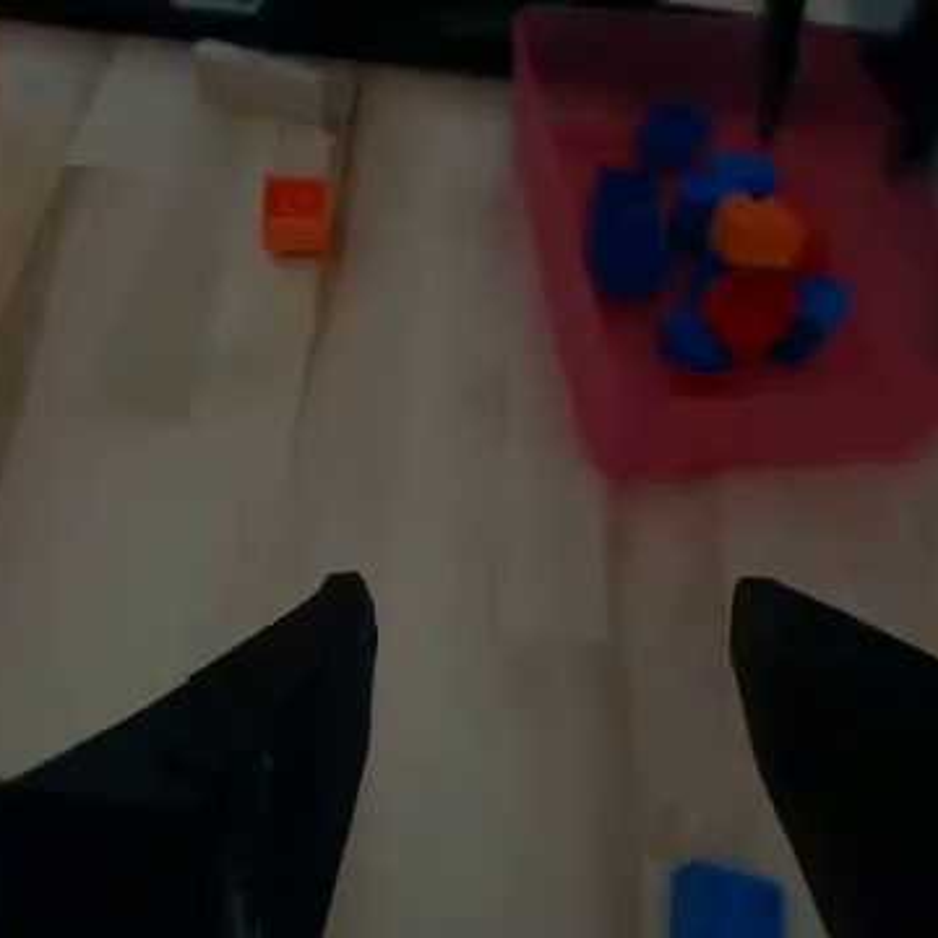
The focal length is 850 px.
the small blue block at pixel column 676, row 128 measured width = 3.8 cm
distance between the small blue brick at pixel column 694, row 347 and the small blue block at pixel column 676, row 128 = 14.4 cm
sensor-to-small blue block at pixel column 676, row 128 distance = 45.2 cm
